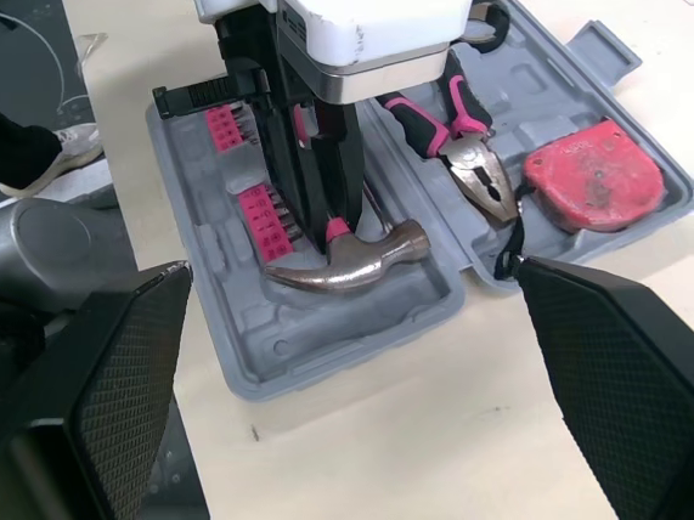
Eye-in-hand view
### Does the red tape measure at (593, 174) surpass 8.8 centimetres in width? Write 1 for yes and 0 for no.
0

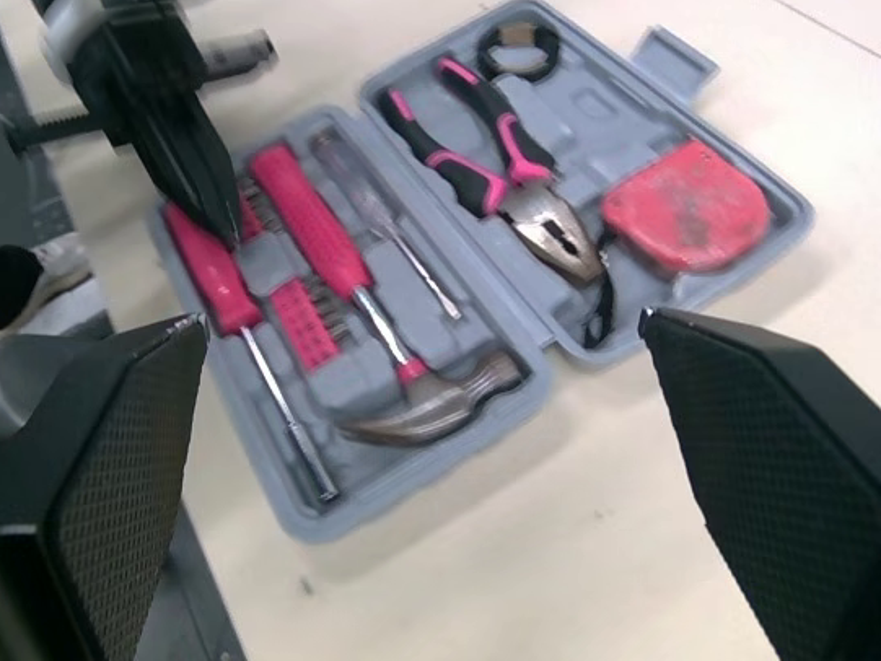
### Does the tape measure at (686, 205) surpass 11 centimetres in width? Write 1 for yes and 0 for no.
0

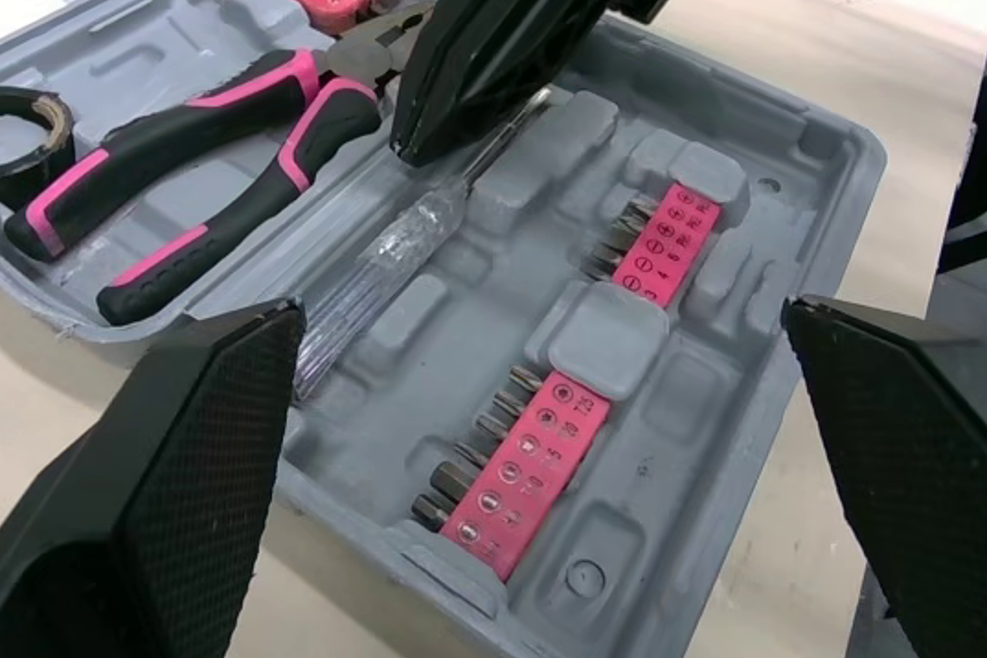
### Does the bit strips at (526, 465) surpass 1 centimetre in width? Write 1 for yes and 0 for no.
1

